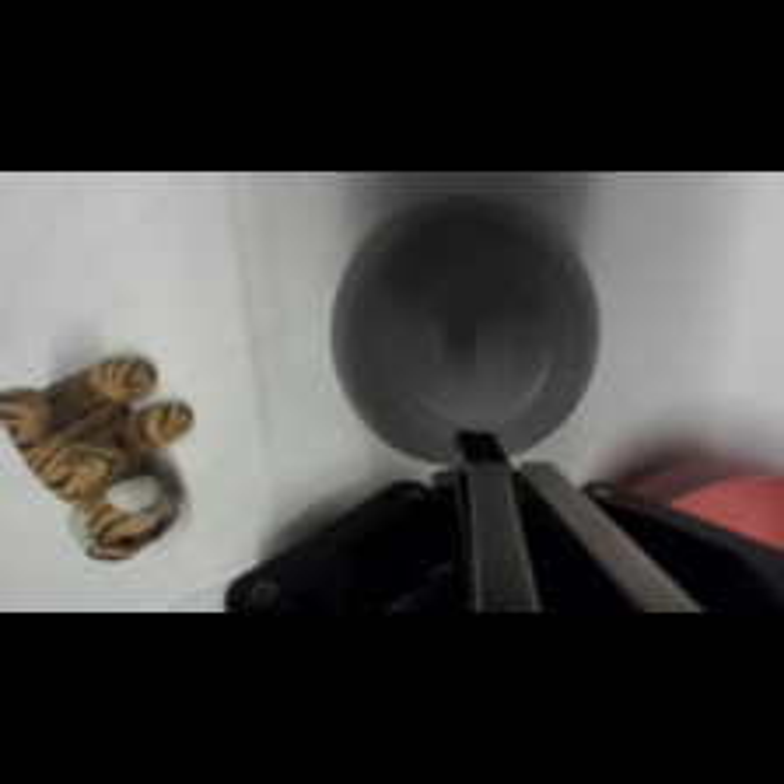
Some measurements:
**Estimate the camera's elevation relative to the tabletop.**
Around 11.3 inches.

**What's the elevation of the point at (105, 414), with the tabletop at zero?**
Around 0.8 inches.

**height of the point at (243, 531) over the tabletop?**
Around 0.0 inches.

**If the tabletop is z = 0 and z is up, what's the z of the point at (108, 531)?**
Around 2.1 inches.

